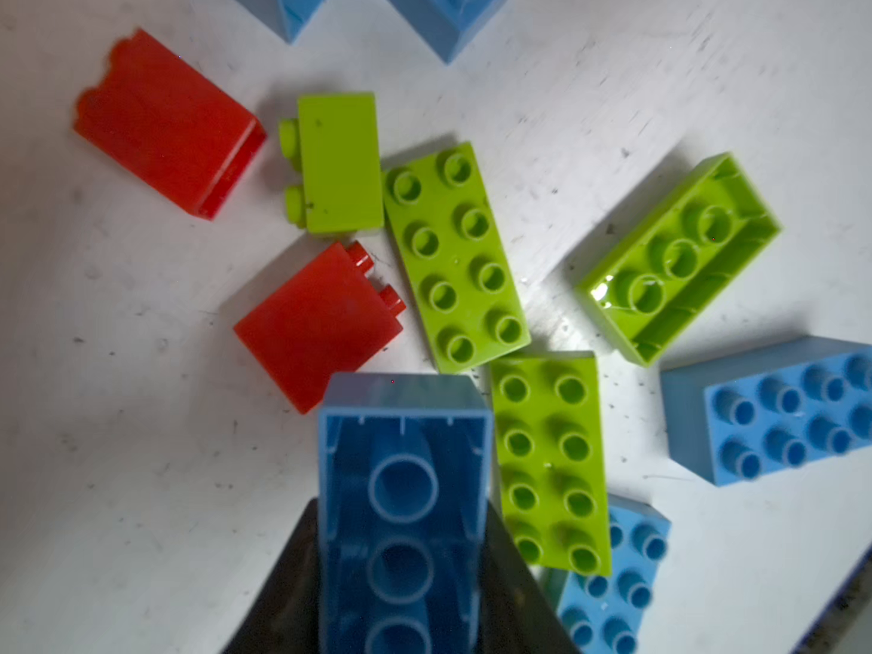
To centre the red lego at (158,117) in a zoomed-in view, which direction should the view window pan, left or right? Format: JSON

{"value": "left"}

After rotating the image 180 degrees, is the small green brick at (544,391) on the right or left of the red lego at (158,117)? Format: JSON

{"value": "left"}

